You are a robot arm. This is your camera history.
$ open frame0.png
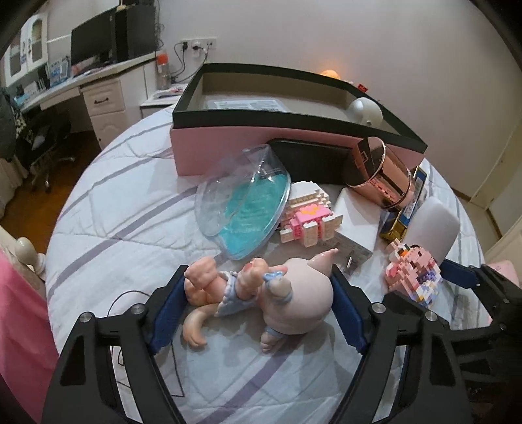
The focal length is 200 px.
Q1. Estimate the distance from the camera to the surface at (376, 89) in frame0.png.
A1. ~104.1 cm

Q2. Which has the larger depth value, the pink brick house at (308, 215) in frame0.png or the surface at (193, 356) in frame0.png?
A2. the pink brick house at (308, 215) in frame0.png

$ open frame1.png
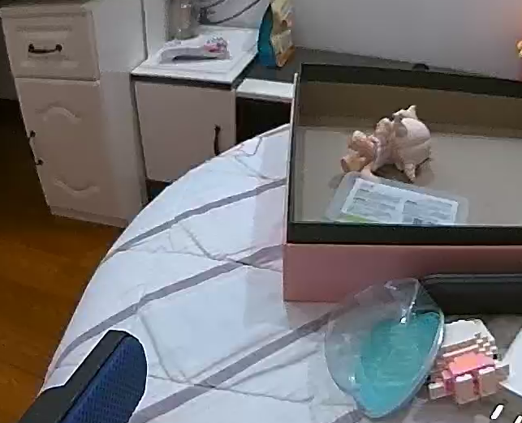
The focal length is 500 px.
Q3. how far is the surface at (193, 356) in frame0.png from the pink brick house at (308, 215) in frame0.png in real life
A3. ~10.3 cm

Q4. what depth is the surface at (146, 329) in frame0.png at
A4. ~6.1 cm

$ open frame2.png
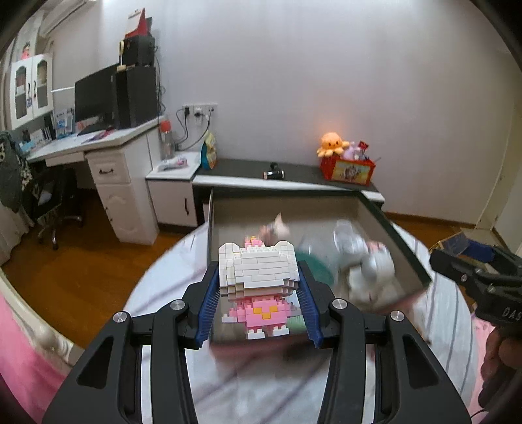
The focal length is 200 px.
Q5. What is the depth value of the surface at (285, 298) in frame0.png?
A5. ~7.8 cm

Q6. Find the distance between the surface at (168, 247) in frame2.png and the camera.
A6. ~120.5 cm

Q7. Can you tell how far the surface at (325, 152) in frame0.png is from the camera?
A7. ~15.1 cm

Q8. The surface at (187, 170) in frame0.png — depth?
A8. ~16.0 cm

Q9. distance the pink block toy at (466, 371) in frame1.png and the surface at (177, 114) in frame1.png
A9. ~120.0 cm

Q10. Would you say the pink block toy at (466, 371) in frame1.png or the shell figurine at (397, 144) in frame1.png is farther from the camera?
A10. the shell figurine

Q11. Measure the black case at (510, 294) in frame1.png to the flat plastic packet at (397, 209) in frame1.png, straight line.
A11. ~9.0 cm

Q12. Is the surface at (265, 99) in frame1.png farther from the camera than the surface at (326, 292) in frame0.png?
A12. yes

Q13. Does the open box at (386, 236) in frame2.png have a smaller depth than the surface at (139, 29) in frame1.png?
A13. yes

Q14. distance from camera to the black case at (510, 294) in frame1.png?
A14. ~26.2 cm

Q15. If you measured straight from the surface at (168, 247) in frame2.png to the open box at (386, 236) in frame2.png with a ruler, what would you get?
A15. ~122.3 cm

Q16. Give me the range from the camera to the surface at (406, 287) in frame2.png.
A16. ~22.1 cm

